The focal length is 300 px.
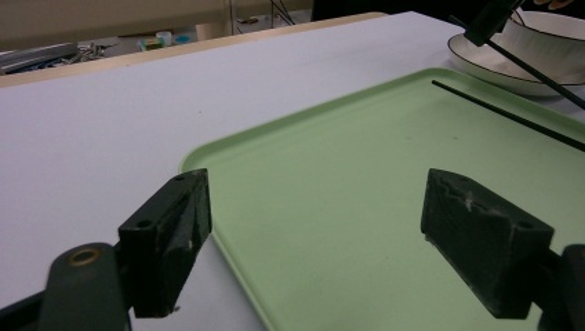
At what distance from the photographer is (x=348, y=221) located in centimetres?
22.0

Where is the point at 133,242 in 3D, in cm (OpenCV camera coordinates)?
(-3.5, 1.7, 6.5)

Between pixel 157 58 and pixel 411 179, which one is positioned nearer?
pixel 411 179

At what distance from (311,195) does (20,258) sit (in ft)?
0.639

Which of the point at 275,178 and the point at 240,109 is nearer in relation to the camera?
the point at 275,178

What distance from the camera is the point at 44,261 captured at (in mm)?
185

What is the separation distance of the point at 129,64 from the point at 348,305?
44.1cm

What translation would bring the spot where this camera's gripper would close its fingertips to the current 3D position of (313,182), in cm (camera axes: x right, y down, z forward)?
(0.8, 0.7, 13.4)

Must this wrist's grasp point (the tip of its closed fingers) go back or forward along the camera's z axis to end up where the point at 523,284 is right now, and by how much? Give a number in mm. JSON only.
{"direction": "back", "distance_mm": 46}

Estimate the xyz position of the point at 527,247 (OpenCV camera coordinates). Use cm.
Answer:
(5.2, 1.8, 6.5)

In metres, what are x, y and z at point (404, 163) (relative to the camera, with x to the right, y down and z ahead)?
(0.102, -0.002, 0.272)

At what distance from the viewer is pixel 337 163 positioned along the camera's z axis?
0.878 feet

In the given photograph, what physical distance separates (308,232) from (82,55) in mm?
1739

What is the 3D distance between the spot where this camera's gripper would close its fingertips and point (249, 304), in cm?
10.0

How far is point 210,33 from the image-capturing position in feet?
5.187

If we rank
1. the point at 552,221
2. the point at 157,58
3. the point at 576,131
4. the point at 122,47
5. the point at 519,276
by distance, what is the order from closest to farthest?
the point at 519,276
the point at 552,221
the point at 576,131
the point at 157,58
the point at 122,47

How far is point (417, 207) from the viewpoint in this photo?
0.233 metres

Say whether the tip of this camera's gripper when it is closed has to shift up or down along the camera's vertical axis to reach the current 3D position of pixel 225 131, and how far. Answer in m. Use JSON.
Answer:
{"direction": "up", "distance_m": 0.041}

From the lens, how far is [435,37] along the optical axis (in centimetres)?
52.4

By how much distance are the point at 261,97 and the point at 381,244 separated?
222mm

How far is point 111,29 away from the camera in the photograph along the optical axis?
127.2 centimetres

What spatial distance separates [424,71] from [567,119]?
160mm

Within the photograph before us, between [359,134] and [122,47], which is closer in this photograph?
[359,134]

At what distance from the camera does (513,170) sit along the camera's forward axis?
269 millimetres

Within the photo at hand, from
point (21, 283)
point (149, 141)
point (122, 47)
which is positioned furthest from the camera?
point (122, 47)

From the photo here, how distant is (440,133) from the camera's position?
1.011 feet

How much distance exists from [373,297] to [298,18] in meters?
1.823
